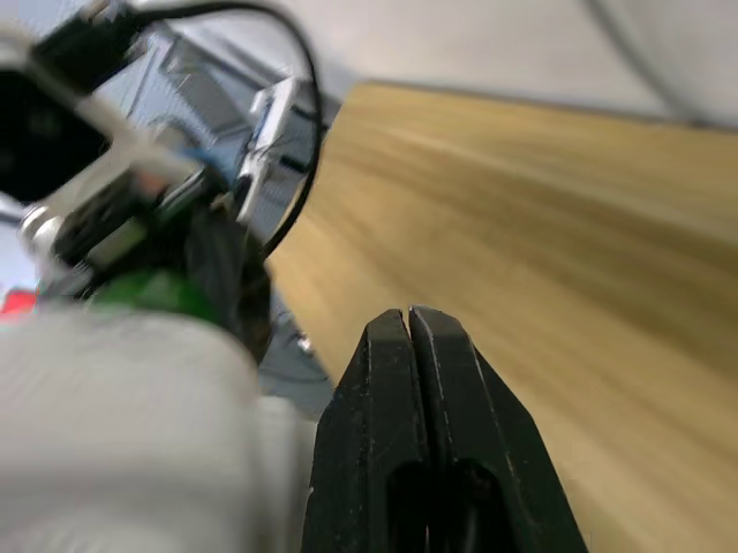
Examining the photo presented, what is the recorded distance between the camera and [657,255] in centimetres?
26.0

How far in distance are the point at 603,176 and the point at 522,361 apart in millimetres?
138

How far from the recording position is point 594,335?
0.900 feet

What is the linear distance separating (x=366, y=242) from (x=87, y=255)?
0.37 m

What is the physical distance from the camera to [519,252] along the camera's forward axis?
338 mm

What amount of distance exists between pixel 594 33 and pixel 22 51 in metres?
0.28

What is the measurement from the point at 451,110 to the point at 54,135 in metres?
0.39

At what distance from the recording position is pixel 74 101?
0.15m

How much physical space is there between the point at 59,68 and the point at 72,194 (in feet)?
0.13

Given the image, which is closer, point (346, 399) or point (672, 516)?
point (346, 399)

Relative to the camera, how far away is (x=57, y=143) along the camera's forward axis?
150 mm

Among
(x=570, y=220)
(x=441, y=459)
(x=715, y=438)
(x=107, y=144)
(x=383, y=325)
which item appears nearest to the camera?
(x=441, y=459)

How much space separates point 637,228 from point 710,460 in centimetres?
13.3

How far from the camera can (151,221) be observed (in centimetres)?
15.8

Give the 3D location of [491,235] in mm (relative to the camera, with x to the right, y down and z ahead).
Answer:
(102, -35, 365)

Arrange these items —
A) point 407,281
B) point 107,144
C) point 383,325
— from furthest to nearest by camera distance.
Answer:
point 407,281
point 107,144
point 383,325

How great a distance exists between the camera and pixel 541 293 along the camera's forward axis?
12.29 inches

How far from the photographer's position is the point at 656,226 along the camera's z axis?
26.6cm

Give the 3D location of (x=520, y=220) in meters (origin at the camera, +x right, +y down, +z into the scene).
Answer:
(0.119, -0.045, 0.347)

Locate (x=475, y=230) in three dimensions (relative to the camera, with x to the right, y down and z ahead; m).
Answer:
(0.092, -0.040, 0.381)

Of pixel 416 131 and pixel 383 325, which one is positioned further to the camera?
pixel 416 131

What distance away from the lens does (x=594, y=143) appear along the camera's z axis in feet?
1.04
